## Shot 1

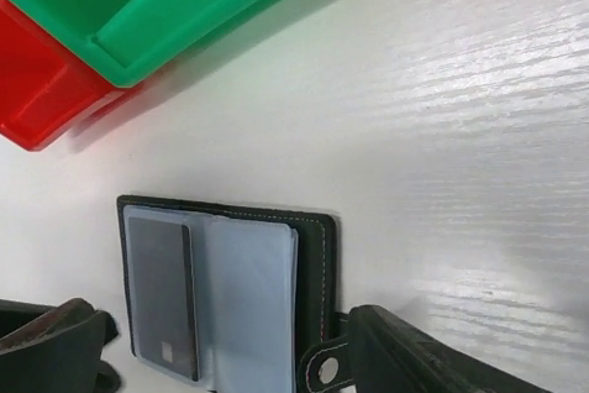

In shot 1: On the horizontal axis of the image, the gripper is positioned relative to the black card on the right.
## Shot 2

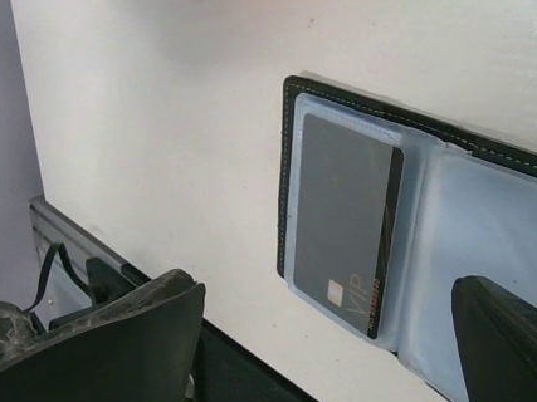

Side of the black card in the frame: right.
